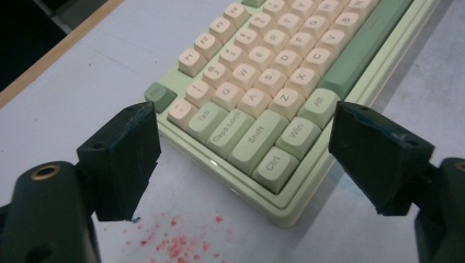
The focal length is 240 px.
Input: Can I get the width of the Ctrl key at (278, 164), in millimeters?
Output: I'd say 16 millimeters.
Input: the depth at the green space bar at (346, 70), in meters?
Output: The green space bar at (346, 70) sits about 0.146 meters away.
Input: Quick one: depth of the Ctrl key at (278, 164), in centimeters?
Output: Roughly 12.8 centimeters from the viewpoint.
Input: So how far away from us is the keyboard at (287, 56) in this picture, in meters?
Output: Roughly 0.163 meters.
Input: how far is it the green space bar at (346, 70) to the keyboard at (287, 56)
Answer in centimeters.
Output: Looks like 3.9 centimeters.
